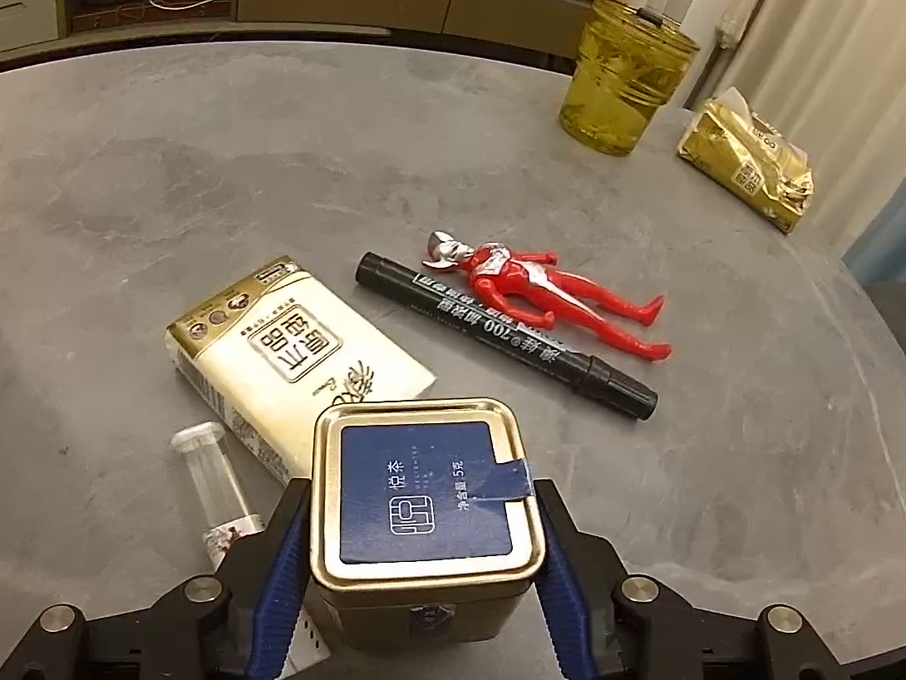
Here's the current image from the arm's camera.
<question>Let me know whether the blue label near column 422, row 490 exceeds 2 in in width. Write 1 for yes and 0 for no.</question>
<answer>0</answer>
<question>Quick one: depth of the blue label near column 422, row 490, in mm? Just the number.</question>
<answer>100</answer>
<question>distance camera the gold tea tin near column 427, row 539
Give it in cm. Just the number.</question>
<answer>9.3</answer>
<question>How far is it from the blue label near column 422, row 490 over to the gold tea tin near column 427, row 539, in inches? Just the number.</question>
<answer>0.4</answer>
